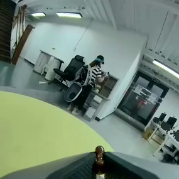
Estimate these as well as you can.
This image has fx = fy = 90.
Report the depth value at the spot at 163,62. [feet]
8.6 ft
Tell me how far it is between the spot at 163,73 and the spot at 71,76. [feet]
11.9 ft
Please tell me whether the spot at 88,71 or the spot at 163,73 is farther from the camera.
the spot at 163,73
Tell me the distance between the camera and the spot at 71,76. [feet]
9.1 ft
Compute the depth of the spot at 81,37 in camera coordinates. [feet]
10.3 ft
